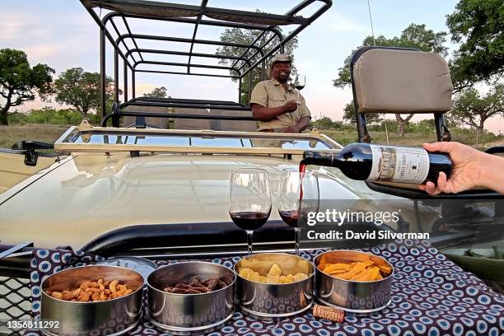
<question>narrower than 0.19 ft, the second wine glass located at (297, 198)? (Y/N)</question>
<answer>N.</answer>
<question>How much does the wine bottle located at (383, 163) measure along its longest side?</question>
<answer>1.0 ft.</answer>
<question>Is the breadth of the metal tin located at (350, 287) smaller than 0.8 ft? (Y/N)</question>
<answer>Y.</answer>
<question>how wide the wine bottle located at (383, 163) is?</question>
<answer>0.2 ft.</answer>
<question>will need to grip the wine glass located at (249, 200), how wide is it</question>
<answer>0.3 ft.</answer>
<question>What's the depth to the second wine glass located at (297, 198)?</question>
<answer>4.0 ft.</answer>
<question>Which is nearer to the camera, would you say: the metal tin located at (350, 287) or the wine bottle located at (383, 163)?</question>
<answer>The metal tin.</answer>
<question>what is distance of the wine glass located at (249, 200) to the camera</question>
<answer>4.0 ft.</answer>
